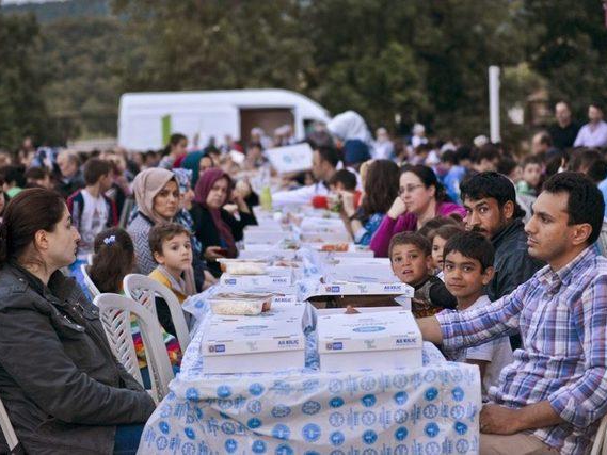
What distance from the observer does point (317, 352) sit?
3918 mm

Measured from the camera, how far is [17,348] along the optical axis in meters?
3.80

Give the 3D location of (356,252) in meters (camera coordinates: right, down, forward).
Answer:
(0.32, 0.15, 6.79)

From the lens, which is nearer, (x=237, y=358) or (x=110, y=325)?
(x=237, y=358)

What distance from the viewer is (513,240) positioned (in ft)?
17.0

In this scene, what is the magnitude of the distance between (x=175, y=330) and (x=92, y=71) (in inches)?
2543

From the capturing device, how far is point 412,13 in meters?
38.4

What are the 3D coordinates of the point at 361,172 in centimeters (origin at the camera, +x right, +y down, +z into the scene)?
(49, -48, 976)

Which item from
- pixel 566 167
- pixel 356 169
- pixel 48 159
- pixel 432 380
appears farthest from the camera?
pixel 48 159

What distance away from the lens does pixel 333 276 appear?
5.02 meters

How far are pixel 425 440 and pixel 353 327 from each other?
1.41 feet

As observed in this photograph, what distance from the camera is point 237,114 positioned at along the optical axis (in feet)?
97.4

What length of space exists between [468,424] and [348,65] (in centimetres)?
3586

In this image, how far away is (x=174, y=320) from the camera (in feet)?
19.6

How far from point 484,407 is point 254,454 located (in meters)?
0.87

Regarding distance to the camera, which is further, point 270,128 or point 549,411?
point 270,128

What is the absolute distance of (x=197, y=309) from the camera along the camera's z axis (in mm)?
5902

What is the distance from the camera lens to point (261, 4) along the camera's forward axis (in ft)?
128

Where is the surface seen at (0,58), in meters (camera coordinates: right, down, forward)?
(-9.95, -5.57, 37.34)

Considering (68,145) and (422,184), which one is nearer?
(422,184)

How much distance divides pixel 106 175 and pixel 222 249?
145 cm

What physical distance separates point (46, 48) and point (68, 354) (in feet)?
240

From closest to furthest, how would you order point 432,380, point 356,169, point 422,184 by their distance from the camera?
1. point 432,380
2. point 422,184
3. point 356,169
